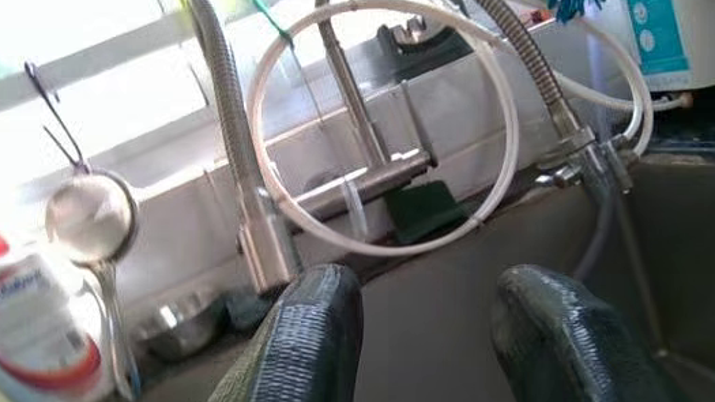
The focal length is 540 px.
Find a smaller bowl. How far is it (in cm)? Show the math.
Position in the image: (184, 326)
Edges: (138, 346), (225, 308)
Apparent size = sqrt((225 - 138)**2 + (346 - 308)**2) = 95 px
True size ~ 7.8 cm
Distance = focal length * true size / apparent size = 540 * 7.8 / 95 = 44.3 cm
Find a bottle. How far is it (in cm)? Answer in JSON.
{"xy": [29, 314], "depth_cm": 41.2}
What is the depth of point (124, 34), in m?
0.473
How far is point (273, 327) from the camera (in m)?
0.070
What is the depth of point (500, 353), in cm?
10.0
